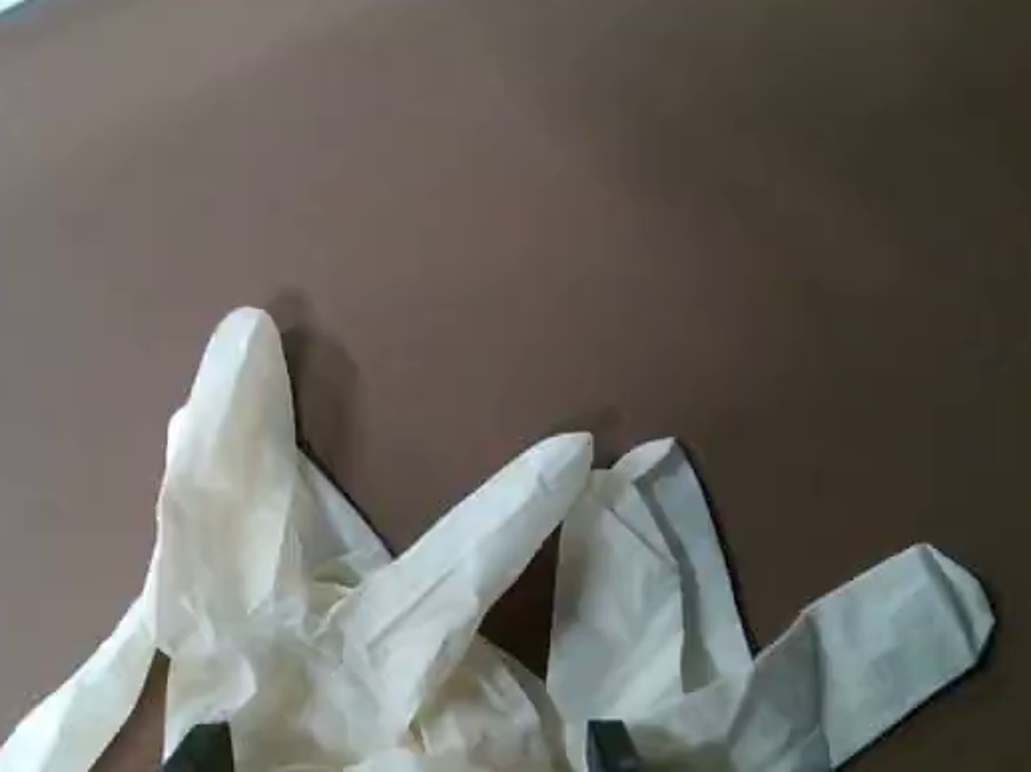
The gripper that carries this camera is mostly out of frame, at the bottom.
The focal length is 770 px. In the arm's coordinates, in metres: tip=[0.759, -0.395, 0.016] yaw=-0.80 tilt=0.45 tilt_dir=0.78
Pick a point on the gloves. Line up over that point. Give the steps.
Gloves: at (415, 689)
Spot straight below the gripper: (415, 742)
Gap right in the image ≈ 0.001 m
Gap up in the image ≈ 0.010 m
Image right, in the arm's axes = (cos(yaw), sin(yaw)) = (cos(-0.80), sin(-0.80)) = (0.697, -0.717)
Image up, in the arm's axes = (-sin(yaw), cos(yaw)) = (0.717, 0.697)
Move = gap right × image right + gap up × image up = 0.001 × (0.697, -0.717) + 0.010 × (0.717, 0.697) = (0.008, 0.006) m
Target = tip + move = (0.759, -0.395) + (0.008, 0.006) = (0.767, -0.389) m
Length of the move = √(0.008² + 0.006²) = 0.010 m
Lined up before moving (within 0.02 m)? 0.010 < 0.02, so yes
